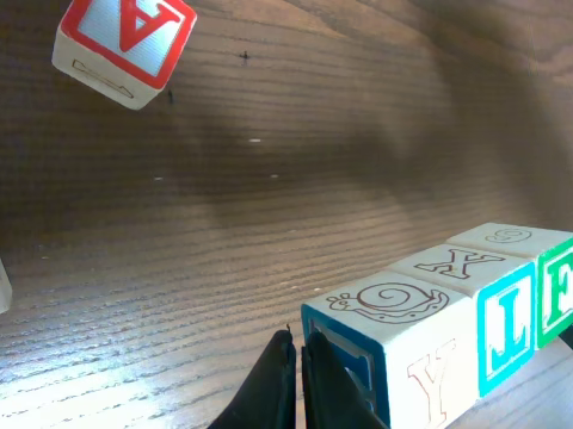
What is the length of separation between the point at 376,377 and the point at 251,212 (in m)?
0.101

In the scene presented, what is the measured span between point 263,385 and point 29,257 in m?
0.098

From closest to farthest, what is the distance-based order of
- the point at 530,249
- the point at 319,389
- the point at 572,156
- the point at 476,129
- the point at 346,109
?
the point at 319,389 < the point at 530,249 < the point at 346,109 < the point at 476,129 < the point at 572,156

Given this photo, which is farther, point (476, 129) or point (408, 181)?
point (476, 129)

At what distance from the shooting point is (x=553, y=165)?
32.8 cm

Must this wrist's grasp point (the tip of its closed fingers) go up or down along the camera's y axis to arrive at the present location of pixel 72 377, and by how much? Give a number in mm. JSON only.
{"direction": "down", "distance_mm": 21}

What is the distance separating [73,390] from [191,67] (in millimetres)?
123

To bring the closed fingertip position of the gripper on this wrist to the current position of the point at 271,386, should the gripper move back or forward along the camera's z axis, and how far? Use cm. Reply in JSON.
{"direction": "back", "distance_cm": 2.9}

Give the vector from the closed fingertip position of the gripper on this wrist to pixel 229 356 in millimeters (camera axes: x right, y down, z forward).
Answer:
(-26, 26, 68)

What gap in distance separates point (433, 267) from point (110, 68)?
0.107 meters

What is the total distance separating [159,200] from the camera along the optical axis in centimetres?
14.6

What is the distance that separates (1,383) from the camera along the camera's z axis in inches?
4.76

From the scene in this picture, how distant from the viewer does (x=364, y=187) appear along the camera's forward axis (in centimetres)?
20.3

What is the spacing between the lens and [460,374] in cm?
8.8

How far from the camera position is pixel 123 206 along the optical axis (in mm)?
139

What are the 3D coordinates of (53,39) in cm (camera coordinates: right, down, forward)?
(-7.5, -5.6, 12.6)

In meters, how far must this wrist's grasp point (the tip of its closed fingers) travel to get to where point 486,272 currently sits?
0.053

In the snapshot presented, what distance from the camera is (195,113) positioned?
0.501ft

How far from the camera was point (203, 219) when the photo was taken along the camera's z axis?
0.510ft

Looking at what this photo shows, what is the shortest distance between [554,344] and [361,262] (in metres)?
0.260

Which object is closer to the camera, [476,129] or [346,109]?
[346,109]

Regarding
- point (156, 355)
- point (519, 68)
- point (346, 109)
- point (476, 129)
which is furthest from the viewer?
point (519, 68)

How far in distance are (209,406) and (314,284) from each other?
0.069m

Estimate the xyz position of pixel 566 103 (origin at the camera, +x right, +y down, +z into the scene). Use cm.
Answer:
(25.7, -10.2, 34.2)

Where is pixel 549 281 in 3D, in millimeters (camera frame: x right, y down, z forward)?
(76, 20, 108)

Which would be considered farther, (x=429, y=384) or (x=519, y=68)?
(x=519, y=68)

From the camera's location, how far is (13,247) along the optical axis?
0.122 m
